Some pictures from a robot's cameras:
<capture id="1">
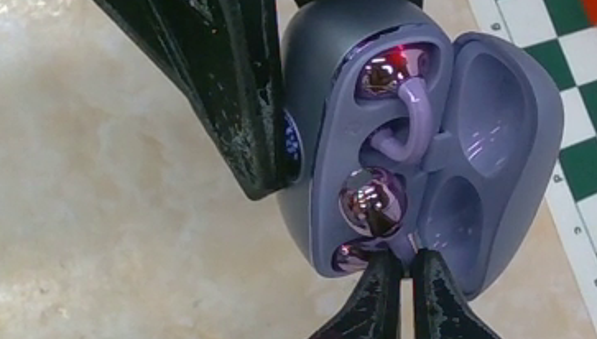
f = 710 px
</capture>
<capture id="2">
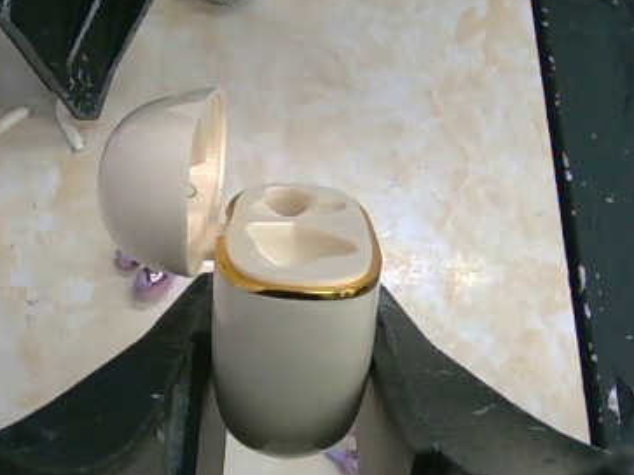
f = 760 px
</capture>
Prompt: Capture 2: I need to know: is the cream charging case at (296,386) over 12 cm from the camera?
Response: no

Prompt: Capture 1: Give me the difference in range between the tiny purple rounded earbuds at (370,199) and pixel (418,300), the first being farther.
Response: approx. 2.1 cm

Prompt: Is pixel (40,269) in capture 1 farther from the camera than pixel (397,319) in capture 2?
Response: yes

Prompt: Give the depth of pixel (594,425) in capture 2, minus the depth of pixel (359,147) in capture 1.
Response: 24.4 cm

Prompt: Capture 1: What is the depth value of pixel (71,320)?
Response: approx. 38.7 cm

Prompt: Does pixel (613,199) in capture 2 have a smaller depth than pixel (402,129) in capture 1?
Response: no

